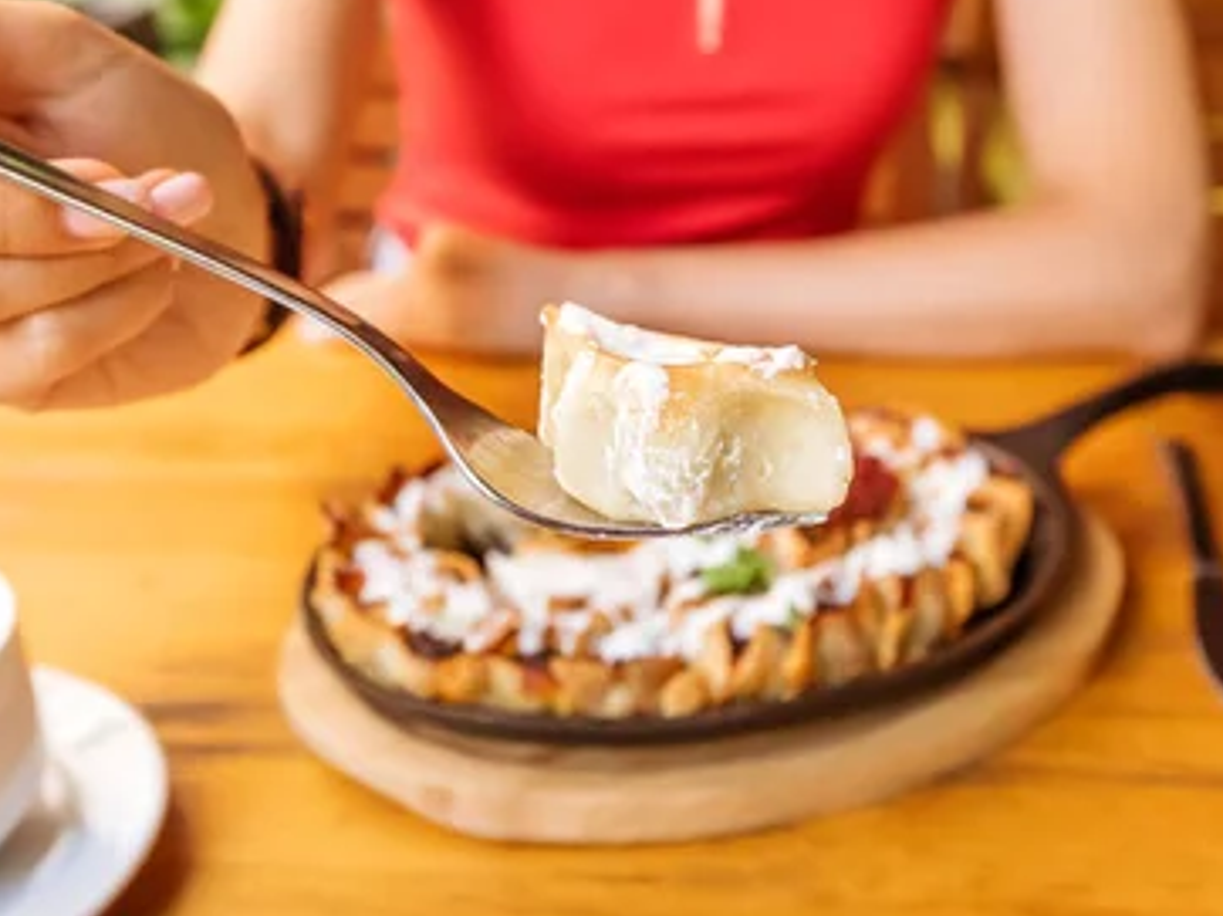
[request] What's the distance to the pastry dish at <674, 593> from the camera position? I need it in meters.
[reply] 0.666
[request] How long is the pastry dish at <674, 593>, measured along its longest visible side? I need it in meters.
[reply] 0.194
